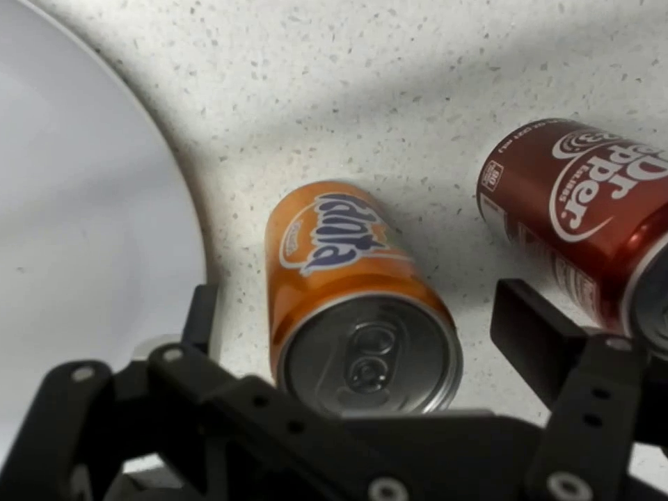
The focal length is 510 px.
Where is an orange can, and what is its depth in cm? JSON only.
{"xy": [366, 360], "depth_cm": 14.6}
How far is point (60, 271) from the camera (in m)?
0.24
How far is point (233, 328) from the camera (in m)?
0.26
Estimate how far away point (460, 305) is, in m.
0.26
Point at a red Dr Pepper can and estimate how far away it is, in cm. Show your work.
Pixel: (589, 197)
Endpoints: (576, 302), (629, 140)
Span in pixels = sqrt((629 - 576)**2 + (302 - 140)**2) = 170 px
Real span ~ 5.8 cm
Depth = focal length * real span / span in pixels = 510 * 5.8 / 170 = 17.4 cm
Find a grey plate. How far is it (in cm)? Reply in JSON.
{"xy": [8, 251], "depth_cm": 23.8}
